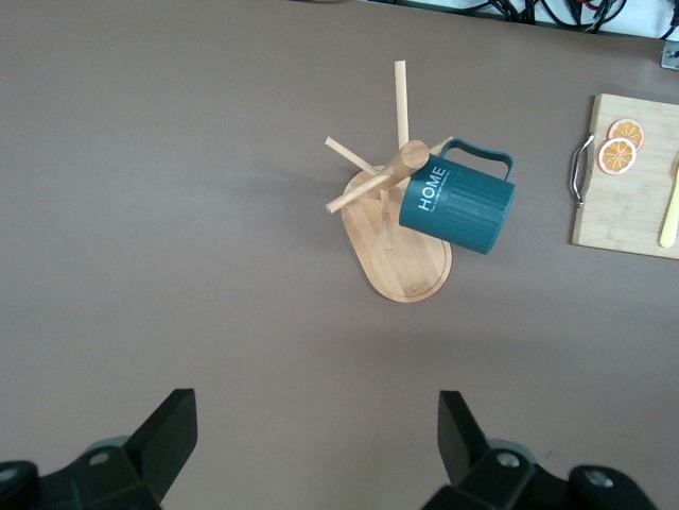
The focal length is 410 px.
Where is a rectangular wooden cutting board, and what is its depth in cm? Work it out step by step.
Position in the image: (621, 217)
Edges: (625, 250), (645, 101)
Size in the image = √((645 − 625)² + (250 − 101)²) = 150 px
Real size ≈ 23.6 cm
Distance = focal length × real size ÷ size in the image = 410 × 23.6 ÷ 150 = 64.5 cm
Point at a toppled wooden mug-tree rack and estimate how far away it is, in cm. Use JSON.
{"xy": [406, 262], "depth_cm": 63.9}
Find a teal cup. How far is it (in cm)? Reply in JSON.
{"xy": [456, 204], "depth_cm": 39.4}
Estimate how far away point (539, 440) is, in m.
0.678
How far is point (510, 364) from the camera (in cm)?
66.8
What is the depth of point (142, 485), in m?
0.088
